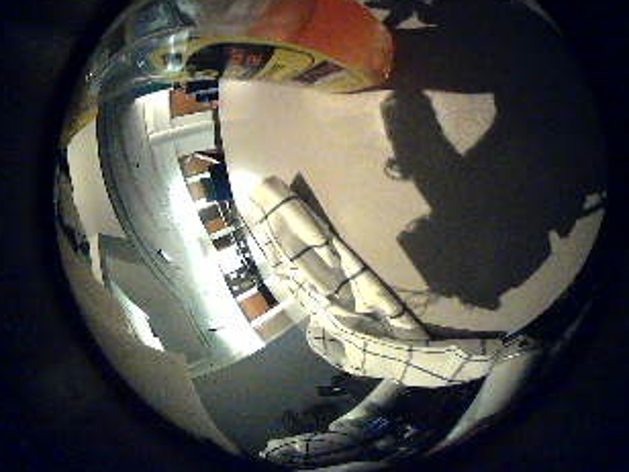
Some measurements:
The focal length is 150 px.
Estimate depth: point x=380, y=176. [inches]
3.4
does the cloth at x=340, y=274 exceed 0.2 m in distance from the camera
no
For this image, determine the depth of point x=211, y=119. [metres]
3.272
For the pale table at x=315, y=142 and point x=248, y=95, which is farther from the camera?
point x=248, y=95
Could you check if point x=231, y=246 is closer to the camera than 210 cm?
no
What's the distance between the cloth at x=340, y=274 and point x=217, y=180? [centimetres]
174.5
